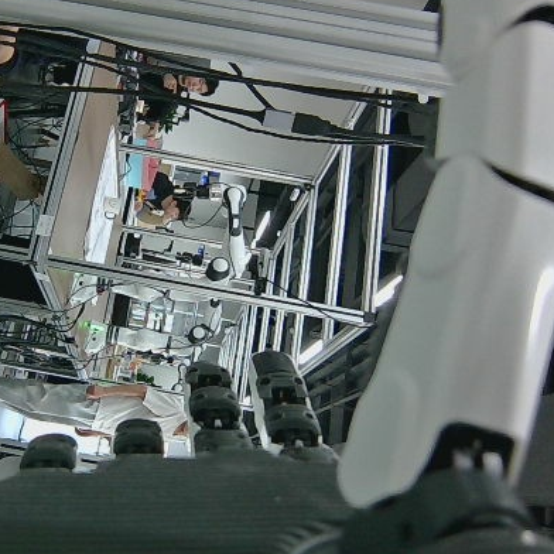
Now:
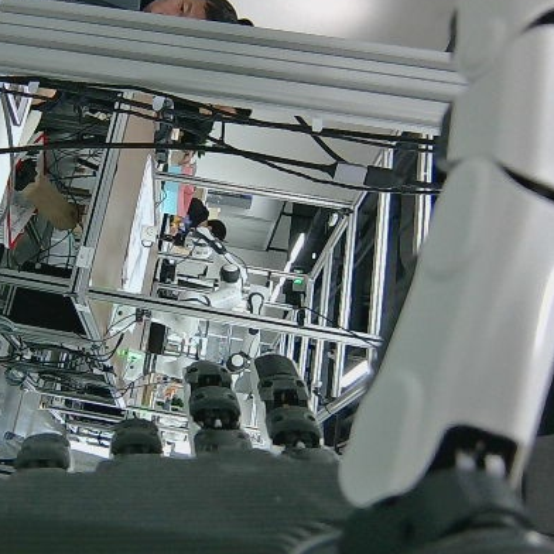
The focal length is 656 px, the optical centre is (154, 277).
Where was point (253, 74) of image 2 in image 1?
[184, 18]
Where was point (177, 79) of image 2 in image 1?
[109, 22]
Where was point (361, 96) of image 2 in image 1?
[288, 42]
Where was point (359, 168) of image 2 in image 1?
[287, 115]
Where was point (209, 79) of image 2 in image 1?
[141, 22]
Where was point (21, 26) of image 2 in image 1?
out of view
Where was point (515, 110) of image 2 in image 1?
moved
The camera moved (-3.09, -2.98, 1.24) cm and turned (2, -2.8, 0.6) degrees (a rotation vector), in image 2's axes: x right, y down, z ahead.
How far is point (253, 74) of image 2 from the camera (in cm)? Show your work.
Same point in image 1: (184, 18)
Lens distortion: small
Corrected for the turn = (184, 18) rotated by (-2, 2.8, -0.6) degrees = (213, 43)
Disparity in x = 213 − 253 = -40 px
Pixels from centre = 213 − 154 = 59 px
Depth = (focal length × move right − pixels from centre × move ahead) / disparity = (656 × (-3.09) − 59 × 1.24) / (-40) = (-2027.04 − 73.16) / (-40) = -2100.2 / (-40) = 52.5 cm
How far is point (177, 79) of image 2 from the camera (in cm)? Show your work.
Same point in image 1: (109, 22)
Lens distortion: small
Corrected for the turn = (109, 22) rotated by (-2, 2.8, -0.6) degrees = (139, 49)
Disparity in x = 139 − 177 = -38 px
Pixels from centre = 139 − 154 = -15 px
Depth = (focal length × move right − pixels from centre × move ahead) / disparity = (656 × (-3.09) − (-15) × 1.24) / (-38) = (-2027.04 − (-18.6)) / (-38) = -2008.44 / (-38) = 52.9 cm
